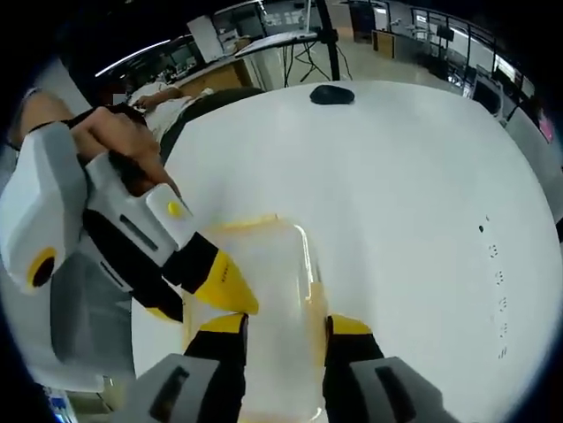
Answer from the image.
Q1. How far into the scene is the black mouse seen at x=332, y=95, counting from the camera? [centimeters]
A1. 35.2

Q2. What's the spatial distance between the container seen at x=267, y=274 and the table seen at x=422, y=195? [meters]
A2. 0.238

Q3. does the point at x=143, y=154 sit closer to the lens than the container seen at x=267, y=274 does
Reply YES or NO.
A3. YES.

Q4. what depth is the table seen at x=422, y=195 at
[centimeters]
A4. 20.9

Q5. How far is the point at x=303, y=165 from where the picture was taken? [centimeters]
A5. 27.9

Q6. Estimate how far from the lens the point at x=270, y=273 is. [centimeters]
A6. 20.7

